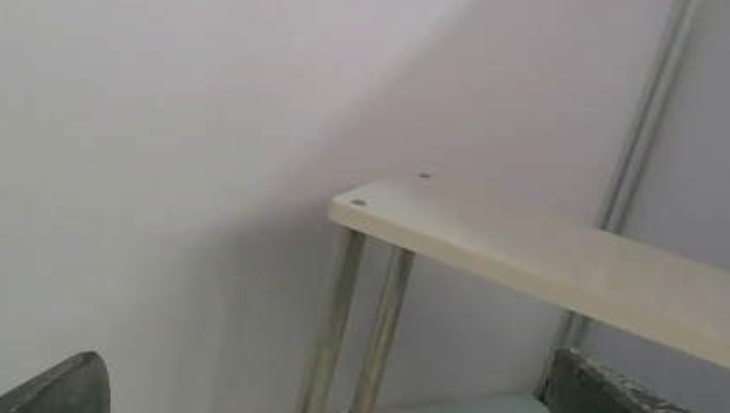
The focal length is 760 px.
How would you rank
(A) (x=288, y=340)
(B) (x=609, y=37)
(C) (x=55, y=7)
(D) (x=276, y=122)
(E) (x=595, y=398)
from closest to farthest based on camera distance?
(E) (x=595, y=398), (C) (x=55, y=7), (D) (x=276, y=122), (A) (x=288, y=340), (B) (x=609, y=37)

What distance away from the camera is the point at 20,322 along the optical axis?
2.265ft

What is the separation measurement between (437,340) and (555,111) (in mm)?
325

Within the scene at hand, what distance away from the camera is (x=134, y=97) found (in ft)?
2.229

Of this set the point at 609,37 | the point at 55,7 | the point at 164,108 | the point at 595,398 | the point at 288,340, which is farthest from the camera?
the point at 609,37

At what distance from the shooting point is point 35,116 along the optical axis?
640 millimetres

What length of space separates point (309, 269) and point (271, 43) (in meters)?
0.254

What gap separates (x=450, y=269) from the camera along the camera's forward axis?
0.955 m

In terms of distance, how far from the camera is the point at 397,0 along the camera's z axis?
0.788 m

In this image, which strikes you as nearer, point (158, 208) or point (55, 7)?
point (55, 7)

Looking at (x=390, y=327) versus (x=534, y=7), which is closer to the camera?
(x=390, y=327)

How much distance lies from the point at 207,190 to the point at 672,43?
0.643 metres

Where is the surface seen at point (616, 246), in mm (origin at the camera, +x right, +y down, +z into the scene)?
(217, 36, 660)

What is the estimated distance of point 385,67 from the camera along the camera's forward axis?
2.647ft

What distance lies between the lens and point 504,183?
95.4cm

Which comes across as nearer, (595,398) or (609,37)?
(595,398)

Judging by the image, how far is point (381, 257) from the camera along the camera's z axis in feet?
2.924

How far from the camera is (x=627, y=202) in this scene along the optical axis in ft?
3.453

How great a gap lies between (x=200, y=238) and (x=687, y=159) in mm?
634

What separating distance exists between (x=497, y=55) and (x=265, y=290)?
372 millimetres

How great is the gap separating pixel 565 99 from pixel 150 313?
1.848 ft

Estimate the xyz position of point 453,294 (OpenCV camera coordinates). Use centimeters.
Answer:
(11.4, 11.5, 97.6)

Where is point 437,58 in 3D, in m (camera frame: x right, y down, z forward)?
(0.078, -0.158, 0.839)
